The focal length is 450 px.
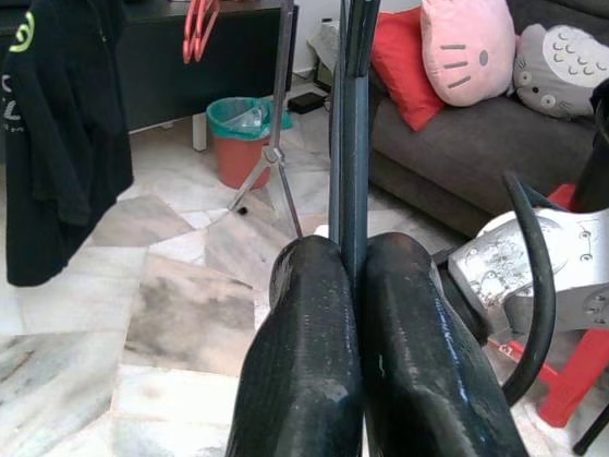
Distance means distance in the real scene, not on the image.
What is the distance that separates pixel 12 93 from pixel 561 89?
4.939 feet

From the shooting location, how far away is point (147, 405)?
96.2 cm

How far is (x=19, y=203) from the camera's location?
800 millimetres

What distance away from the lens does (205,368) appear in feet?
3.439

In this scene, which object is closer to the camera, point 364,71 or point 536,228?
point 364,71

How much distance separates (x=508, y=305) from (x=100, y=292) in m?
1.149

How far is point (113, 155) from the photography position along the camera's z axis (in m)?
0.930

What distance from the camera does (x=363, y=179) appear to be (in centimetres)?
9.0

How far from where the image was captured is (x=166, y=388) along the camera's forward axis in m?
0.995

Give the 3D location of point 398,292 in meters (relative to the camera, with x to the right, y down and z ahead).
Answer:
(0.015, 0.010, 0.071)

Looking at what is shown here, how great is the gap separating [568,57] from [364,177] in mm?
1657

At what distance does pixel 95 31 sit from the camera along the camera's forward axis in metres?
0.788

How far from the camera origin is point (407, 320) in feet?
0.212

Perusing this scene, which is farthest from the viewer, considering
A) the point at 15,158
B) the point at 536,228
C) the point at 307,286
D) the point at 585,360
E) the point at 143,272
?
the point at 143,272

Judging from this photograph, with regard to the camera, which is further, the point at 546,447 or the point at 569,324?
the point at 546,447

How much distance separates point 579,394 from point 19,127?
49.60 inches

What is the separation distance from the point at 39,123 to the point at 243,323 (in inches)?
26.26

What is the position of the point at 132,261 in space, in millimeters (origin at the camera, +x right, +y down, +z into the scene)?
(-496, 94, 1277)

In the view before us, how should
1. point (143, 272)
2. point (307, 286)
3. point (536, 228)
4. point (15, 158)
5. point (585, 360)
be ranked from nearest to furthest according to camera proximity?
1. point (307, 286)
2. point (536, 228)
3. point (15, 158)
4. point (585, 360)
5. point (143, 272)

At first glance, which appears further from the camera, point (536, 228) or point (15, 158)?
point (15, 158)

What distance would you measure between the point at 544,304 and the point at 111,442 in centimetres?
97.6

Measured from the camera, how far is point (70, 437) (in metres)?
0.890

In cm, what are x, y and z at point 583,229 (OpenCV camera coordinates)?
(14.6, 0.1, 22.4)
